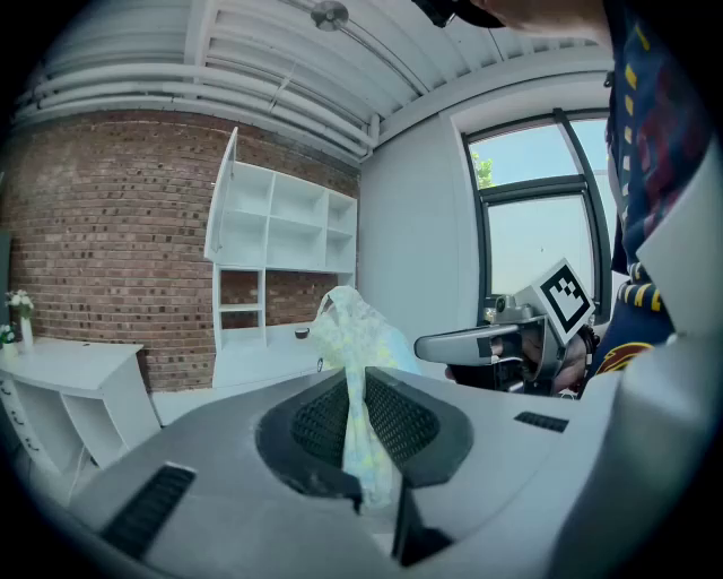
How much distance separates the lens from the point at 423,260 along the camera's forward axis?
1282 millimetres

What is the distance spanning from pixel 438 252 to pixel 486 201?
621 mm

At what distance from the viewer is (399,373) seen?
99 mm

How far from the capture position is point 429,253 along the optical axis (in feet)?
4.082

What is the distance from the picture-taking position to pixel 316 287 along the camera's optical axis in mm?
1538

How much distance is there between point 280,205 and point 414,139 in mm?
1376

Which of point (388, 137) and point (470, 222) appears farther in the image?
point (388, 137)

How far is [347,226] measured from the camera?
1.468 meters

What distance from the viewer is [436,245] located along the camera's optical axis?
1.201 meters

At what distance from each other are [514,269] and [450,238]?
1.832 feet

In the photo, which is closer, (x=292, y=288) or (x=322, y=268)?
(x=322, y=268)

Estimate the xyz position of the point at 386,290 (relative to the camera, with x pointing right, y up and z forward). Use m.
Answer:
(0.225, -0.030, 1.534)

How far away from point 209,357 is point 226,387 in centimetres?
70.5

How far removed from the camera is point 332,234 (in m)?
1.360

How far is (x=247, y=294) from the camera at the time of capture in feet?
3.769

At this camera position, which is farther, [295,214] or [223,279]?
[295,214]

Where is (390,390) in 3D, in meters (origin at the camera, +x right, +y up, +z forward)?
(0.016, -0.058, 0.085)
